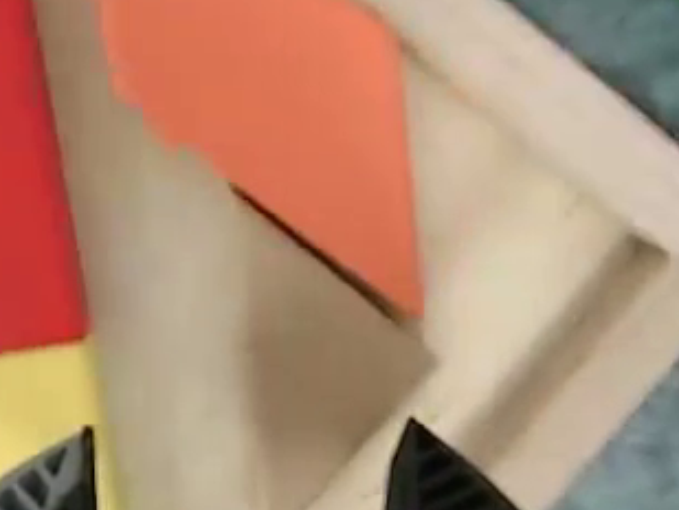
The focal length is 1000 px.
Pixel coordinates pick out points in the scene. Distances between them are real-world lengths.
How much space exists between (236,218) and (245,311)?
0.01m

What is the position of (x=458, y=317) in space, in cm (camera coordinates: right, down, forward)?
(1.6, 0.8, 13.6)

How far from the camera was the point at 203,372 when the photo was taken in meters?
0.13

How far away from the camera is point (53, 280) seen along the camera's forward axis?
0.400 feet

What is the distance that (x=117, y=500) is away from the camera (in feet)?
0.42

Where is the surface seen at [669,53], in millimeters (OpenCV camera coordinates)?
(40, -25, 134)

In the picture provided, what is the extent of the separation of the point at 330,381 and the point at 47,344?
3.7 cm

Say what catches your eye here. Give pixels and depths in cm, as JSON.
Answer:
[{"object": "orange parallelogram", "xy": [245, 80], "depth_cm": 12.3}, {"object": "square wooden tray", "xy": [576, 143], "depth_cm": 12.8}]

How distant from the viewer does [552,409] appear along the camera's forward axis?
134 mm

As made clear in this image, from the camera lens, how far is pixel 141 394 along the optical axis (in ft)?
0.42

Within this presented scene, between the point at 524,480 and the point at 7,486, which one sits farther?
the point at 524,480

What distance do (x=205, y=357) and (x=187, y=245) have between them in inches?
0.59

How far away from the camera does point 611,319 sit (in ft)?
0.44

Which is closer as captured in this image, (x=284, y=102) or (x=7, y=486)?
(x=7, y=486)

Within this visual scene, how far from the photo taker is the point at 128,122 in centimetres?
12.2

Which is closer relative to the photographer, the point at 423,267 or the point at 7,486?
the point at 7,486

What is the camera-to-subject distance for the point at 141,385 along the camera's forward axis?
5.04 inches

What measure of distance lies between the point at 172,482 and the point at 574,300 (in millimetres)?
58
